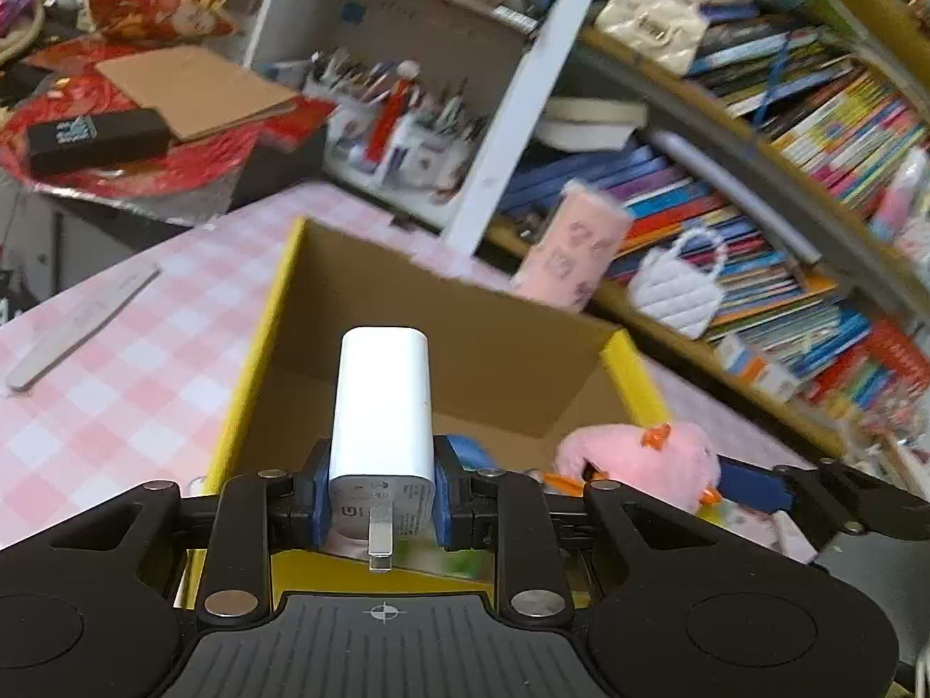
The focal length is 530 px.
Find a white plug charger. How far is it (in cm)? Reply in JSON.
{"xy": [383, 470], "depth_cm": 11.6}
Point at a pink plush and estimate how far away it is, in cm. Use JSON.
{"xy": [672, 464], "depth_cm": 18.4}
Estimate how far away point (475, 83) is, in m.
0.86
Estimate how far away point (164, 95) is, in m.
0.60
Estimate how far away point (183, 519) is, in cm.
8.9
